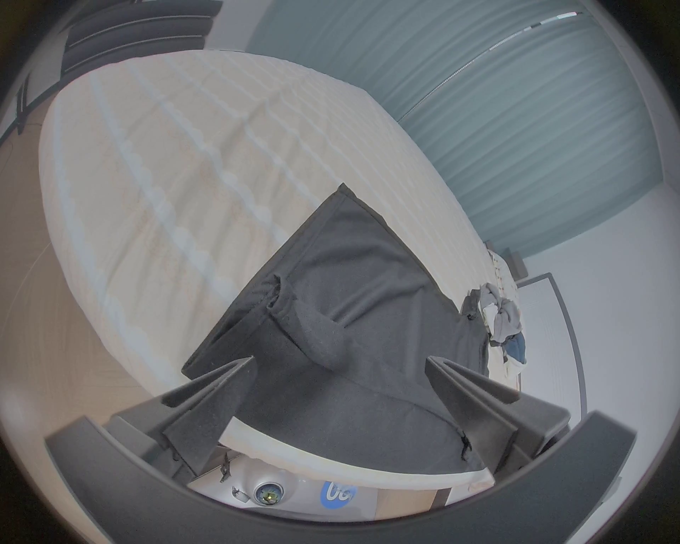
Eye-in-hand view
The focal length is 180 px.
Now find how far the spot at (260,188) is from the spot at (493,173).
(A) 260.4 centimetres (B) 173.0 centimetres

B

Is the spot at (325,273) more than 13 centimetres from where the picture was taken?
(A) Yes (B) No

A

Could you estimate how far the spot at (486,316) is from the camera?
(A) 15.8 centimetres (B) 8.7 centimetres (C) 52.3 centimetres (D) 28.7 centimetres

C

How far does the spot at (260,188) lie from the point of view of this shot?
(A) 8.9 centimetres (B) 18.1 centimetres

B

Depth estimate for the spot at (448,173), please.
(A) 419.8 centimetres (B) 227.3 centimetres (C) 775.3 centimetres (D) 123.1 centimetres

D

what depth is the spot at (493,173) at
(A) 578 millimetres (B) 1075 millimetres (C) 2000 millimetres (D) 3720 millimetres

B

